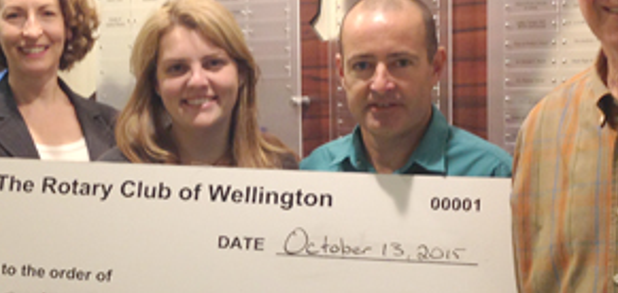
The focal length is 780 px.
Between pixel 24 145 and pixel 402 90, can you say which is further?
pixel 24 145

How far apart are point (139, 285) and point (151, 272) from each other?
0.03 meters

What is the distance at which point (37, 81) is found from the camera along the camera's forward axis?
2.01m

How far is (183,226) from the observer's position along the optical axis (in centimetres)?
143

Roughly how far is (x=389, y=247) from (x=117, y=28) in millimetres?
1489

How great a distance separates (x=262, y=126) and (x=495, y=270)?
1.16m

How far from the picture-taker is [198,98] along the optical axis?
5.49 ft

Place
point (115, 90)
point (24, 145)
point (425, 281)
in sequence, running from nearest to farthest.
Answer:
point (425, 281) → point (24, 145) → point (115, 90)

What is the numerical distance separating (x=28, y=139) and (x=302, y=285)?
93cm

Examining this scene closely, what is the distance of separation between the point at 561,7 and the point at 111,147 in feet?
3.94

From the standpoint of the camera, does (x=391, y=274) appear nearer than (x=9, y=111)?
Yes

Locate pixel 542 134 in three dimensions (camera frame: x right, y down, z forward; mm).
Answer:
(372, -18, 1281)

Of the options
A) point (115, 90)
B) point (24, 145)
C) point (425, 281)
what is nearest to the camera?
point (425, 281)

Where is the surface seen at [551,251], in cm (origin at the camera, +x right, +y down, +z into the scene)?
(37, 16, 123)

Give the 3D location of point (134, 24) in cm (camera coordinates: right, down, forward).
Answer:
(-57, -40, 249)

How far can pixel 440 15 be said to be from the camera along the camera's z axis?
7.02ft

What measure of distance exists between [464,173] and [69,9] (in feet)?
3.67

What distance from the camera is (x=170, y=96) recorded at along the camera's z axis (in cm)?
168

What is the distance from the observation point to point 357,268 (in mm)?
1372

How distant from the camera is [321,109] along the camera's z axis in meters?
2.29

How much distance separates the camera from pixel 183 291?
141cm

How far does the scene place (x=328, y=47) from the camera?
2.28 meters

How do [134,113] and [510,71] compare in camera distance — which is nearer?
[134,113]
